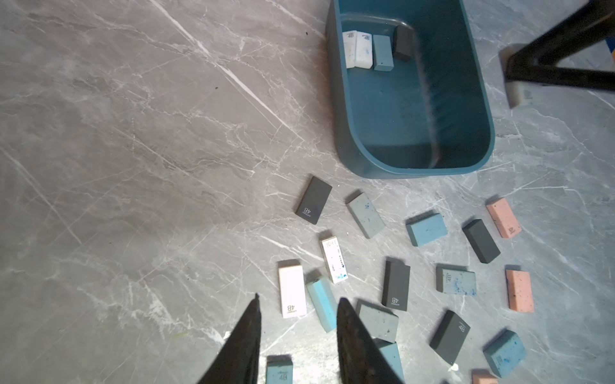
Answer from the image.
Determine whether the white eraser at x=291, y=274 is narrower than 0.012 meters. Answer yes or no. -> No
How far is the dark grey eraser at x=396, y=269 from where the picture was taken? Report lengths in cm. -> 23.7 centimeters
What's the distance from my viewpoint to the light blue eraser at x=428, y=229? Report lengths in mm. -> 253 millimeters
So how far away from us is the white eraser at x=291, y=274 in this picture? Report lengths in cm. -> 21.7 centimeters
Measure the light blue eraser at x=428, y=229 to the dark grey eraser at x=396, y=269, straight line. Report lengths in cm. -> 6.1 centimeters
